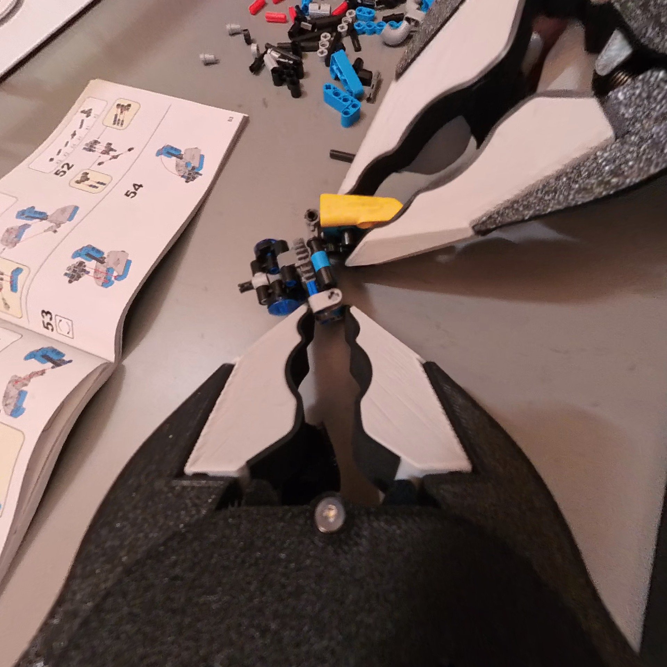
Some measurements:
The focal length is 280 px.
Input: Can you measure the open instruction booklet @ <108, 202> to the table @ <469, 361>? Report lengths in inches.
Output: 9.2 in
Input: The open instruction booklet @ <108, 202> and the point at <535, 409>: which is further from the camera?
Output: the open instruction booklet @ <108, 202>
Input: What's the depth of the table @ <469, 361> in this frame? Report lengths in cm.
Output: 14.8 cm
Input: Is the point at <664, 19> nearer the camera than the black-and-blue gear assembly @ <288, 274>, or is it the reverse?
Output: the point at <664, 19>
